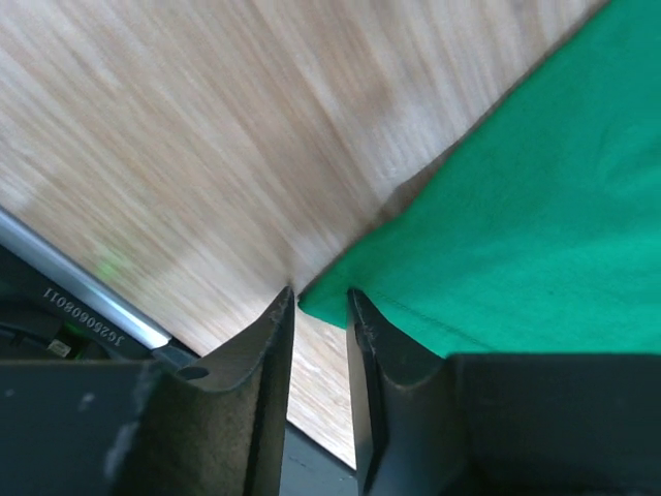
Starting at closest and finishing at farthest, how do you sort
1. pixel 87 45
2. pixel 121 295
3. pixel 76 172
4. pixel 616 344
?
pixel 87 45, pixel 76 172, pixel 121 295, pixel 616 344

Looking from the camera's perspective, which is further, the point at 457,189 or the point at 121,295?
the point at 121,295

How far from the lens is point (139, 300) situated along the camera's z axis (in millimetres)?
149

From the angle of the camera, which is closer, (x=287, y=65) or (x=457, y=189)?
(x=287, y=65)

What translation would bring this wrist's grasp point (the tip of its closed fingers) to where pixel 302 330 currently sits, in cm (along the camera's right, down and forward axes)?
(-0.9, 1.4, 1.4)

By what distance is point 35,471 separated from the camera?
1.13 inches

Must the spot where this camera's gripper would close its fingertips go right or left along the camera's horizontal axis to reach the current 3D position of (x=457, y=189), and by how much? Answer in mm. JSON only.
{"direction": "right", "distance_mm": 42}

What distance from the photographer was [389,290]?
15.3 cm

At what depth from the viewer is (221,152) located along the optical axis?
0.377 ft

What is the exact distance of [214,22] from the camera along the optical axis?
0.09m

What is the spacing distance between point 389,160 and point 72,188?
0.10 meters

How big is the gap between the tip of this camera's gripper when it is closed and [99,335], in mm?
87

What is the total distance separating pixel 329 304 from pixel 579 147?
0.317ft

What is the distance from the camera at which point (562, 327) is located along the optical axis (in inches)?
6.92

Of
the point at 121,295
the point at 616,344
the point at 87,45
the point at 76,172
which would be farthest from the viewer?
the point at 616,344

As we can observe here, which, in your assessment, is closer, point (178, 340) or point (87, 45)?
point (87, 45)

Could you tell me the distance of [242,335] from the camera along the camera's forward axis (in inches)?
4.04

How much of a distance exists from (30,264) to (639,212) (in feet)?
0.68

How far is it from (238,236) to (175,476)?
0.314 feet

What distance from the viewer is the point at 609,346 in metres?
0.19

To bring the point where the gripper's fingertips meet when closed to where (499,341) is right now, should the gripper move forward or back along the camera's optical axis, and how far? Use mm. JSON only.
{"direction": "forward", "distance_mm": 31}

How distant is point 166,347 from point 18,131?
9.2cm

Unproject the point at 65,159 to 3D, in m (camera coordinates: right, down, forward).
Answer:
(-0.076, -0.026, 0.114)

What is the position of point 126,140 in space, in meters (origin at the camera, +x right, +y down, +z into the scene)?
(-0.057, -0.030, 0.111)

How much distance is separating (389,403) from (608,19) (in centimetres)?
10.4

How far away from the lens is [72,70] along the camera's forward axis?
0.327 ft

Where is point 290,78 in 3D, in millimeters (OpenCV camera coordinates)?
(-10, -44, 103)
